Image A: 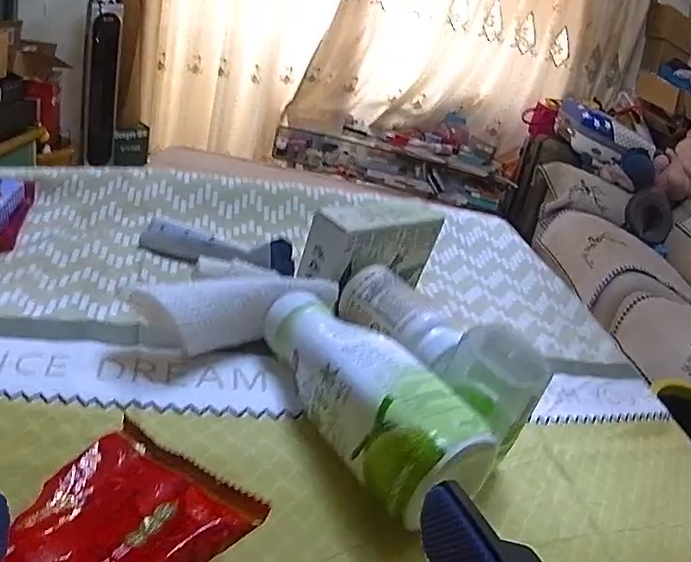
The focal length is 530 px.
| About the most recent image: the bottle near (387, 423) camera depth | 0.22 m |
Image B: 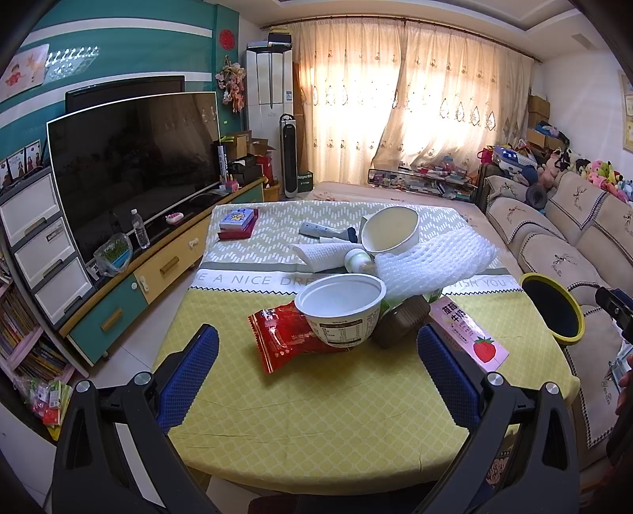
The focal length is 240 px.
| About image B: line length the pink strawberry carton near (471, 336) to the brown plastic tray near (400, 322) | 0.09 m |
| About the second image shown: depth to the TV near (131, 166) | 1.10 m |
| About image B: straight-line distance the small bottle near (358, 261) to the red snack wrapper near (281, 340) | 0.16 m |
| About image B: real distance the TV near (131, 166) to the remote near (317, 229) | 1.39 m |
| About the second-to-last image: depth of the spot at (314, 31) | 2.64 m |
